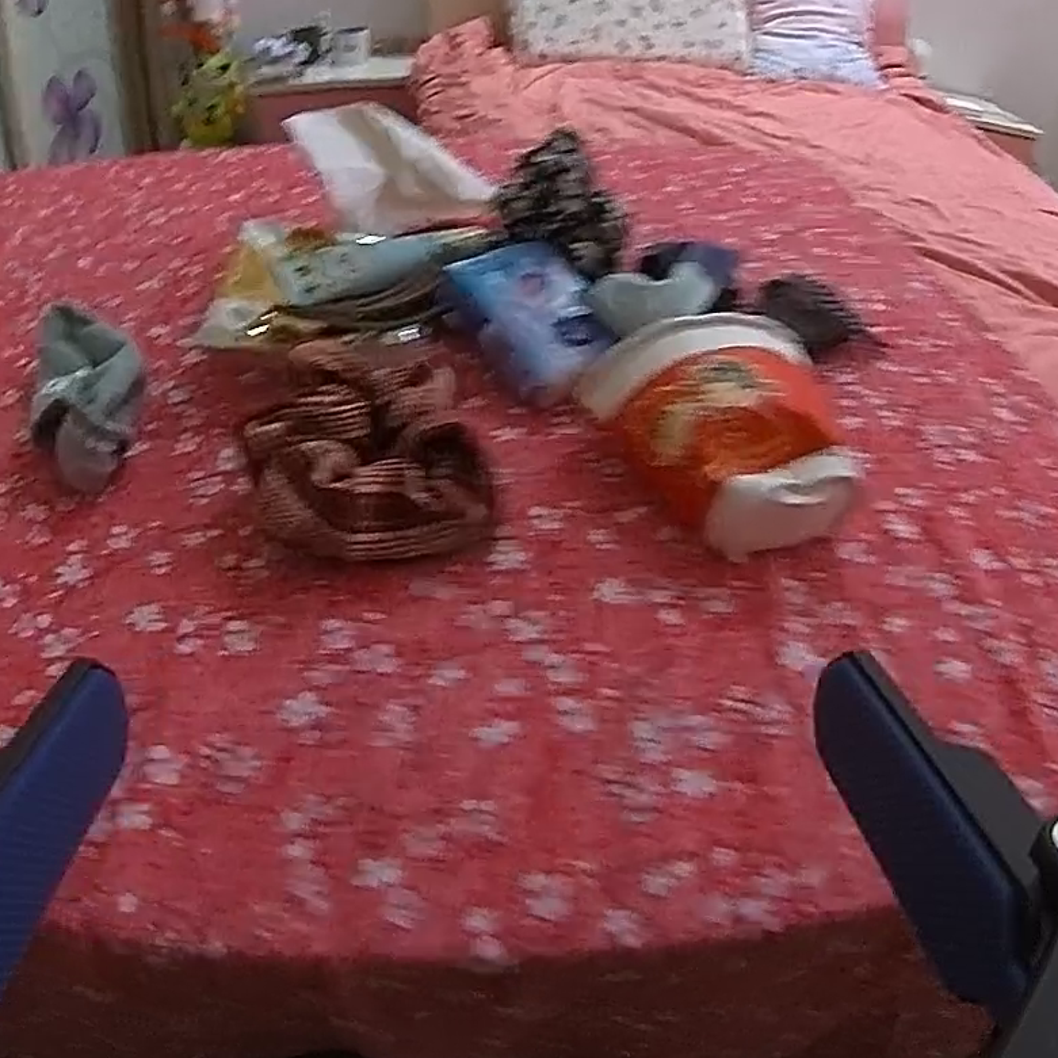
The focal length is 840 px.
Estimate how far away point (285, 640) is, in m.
0.23
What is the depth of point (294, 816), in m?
0.19
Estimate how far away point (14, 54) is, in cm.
141.0
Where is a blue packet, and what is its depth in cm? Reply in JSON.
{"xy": [529, 309], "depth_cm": 34.2}
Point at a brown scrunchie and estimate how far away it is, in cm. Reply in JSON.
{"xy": [366, 465], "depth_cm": 26.5}
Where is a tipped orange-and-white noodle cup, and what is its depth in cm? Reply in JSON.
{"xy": [718, 424], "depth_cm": 25.8}
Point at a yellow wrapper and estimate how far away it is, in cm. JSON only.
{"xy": [278, 282], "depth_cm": 37.9}
